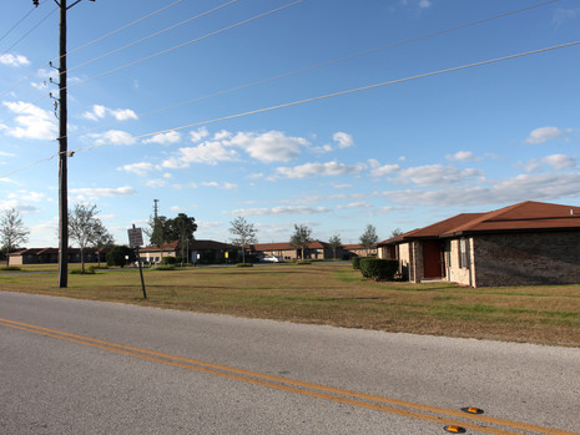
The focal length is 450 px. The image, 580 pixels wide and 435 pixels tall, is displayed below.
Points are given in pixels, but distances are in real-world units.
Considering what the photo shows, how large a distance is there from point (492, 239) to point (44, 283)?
86.8ft

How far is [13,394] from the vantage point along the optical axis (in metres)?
5.27

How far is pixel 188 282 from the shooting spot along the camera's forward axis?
28015 millimetres

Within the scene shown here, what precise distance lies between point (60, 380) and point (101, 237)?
195ft

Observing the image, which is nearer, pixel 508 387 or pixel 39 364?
pixel 508 387

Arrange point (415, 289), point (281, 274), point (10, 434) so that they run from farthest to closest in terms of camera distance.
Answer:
1. point (281, 274)
2. point (415, 289)
3. point (10, 434)

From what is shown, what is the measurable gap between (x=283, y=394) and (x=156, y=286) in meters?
20.2

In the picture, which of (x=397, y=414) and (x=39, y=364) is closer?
(x=397, y=414)

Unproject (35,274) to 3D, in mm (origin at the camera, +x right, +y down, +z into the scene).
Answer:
(-24997, 5672, 44814)

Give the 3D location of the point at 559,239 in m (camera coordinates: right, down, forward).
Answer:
(12.04, 1.02, 20.08)

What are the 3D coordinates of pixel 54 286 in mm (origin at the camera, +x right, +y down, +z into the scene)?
(-13482, 3944, 26075)

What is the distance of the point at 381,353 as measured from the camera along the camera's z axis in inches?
272

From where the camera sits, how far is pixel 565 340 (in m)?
7.59

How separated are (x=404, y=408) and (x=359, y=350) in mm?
2670

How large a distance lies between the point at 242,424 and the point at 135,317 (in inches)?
329

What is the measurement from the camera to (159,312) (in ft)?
41.6

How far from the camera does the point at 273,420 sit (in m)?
4.23

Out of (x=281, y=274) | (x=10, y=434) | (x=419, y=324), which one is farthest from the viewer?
(x=281, y=274)

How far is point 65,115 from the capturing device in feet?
77.4

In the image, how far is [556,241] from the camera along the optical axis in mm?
20069

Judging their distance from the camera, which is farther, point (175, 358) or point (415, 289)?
point (415, 289)

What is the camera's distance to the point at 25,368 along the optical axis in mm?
6472

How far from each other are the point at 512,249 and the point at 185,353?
17.4 metres
